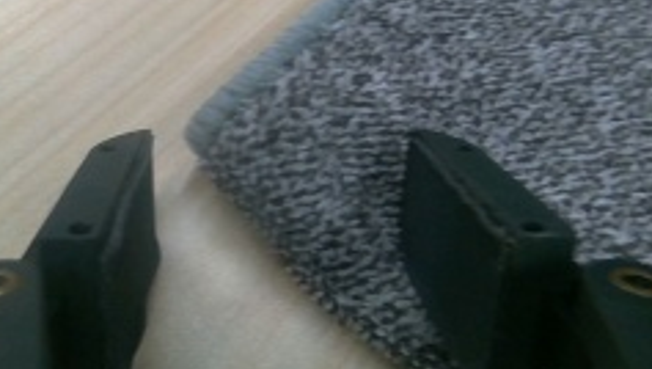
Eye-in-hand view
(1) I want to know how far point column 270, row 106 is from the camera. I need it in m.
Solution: 0.101 m
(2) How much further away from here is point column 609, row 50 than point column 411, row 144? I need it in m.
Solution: 0.028 m
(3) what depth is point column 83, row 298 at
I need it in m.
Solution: 0.067 m
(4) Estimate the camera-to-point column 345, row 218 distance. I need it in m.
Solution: 0.096 m
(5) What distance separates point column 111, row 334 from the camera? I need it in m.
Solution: 0.070 m
